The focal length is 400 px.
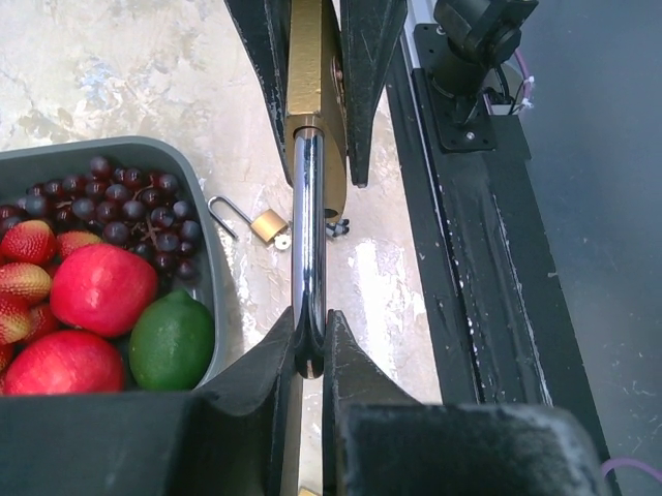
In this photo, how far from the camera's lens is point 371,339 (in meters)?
0.39

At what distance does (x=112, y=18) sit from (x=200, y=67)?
5.18 inches

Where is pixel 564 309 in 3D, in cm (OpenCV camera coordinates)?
(23.8, 6.1, 42.1)

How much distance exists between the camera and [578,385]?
39.4 centimetres

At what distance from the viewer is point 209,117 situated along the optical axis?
0.46 m

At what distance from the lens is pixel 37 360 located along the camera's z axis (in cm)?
28.6

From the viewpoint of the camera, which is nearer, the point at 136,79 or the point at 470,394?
the point at 470,394

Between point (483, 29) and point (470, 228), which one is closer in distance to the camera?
point (483, 29)

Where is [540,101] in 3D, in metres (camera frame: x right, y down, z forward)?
(0.263, -0.194, 0.518)

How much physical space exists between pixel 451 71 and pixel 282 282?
1.033 feet

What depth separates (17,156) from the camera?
1.140 ft

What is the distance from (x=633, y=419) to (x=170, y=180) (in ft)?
1.64

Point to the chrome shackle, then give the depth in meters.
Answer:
[308,258], 0.115 meters

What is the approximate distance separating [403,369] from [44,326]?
1.030 feet

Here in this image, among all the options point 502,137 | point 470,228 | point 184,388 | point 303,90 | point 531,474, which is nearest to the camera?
point 531,474

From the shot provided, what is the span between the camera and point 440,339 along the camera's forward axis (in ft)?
1.34

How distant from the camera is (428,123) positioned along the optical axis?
0.49 metres

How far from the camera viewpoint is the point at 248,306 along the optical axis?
0.39 meters
